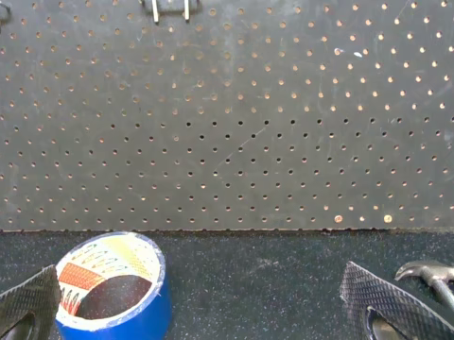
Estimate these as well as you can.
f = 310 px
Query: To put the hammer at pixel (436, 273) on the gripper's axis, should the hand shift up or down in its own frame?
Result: down
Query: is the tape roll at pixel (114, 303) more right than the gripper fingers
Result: No.
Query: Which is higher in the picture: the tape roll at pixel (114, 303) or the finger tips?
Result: The finger tips.
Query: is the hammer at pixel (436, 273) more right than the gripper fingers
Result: Yes.
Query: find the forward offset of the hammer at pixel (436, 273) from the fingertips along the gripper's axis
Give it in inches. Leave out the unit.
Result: 4.7
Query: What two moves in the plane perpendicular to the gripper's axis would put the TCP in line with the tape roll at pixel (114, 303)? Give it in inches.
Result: 2.9 left, 5.8 down
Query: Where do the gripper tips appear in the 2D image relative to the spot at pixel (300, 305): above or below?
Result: Above.
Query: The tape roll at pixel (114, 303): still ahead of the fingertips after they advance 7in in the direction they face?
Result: No.
